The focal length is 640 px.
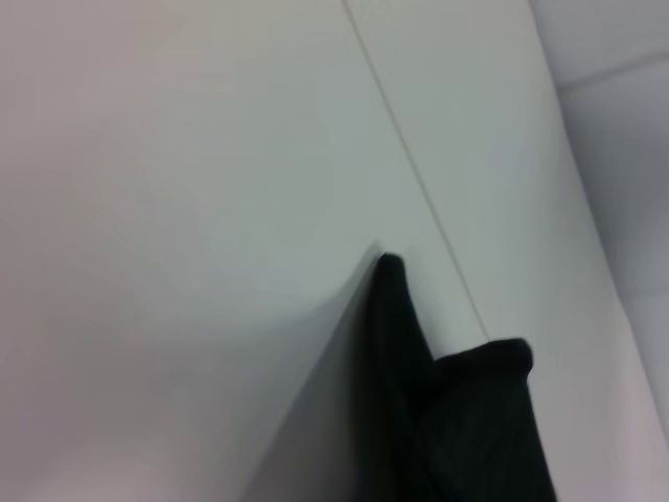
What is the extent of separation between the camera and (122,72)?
19.8 cm

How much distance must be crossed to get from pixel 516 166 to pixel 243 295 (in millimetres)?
463

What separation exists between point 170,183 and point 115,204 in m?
0.03

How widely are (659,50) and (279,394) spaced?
32.11 inches

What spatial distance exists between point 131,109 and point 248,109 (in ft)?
0.21

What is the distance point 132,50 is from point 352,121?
14.9 cm

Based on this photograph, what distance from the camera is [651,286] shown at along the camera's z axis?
1.03 meters

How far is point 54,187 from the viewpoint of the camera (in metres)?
0.17

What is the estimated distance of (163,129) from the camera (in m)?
0.21

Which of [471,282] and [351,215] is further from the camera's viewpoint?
[471,282]

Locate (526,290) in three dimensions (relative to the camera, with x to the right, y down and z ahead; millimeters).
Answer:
(175, 31, 563)

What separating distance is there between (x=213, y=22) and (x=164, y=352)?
0.13 meters

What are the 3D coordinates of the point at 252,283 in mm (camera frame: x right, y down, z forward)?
(-27, 11, 232)

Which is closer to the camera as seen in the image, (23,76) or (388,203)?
(23,76)

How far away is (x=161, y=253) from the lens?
19.6cm

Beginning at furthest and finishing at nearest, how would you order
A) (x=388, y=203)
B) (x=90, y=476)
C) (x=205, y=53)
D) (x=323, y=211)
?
1. (x=388, y=203)
2. (x=323, y=211)
3. (x=205, y=53)
4. (x=90, y=476)

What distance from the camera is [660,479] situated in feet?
3.26

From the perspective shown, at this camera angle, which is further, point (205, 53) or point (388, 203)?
point (388, 203)

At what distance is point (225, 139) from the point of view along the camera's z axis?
0.775 ft

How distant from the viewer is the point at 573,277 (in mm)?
751

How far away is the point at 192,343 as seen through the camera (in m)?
0.20

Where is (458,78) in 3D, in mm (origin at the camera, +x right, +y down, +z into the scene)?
(104, -140, 510)

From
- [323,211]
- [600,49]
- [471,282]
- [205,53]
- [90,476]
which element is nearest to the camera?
[90,476]
